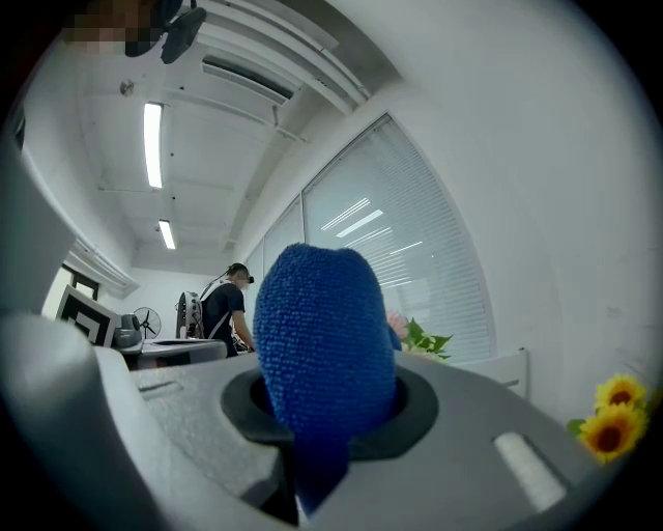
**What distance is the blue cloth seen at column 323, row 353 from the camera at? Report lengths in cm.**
5.2 cm.

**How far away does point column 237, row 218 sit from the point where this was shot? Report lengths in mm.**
3252 mm.

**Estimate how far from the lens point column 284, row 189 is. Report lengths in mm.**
1930 mm.

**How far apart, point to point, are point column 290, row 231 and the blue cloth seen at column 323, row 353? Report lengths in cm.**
171.4 cm.

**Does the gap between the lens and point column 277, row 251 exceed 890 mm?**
Yes.

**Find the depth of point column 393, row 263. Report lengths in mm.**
762 mm.

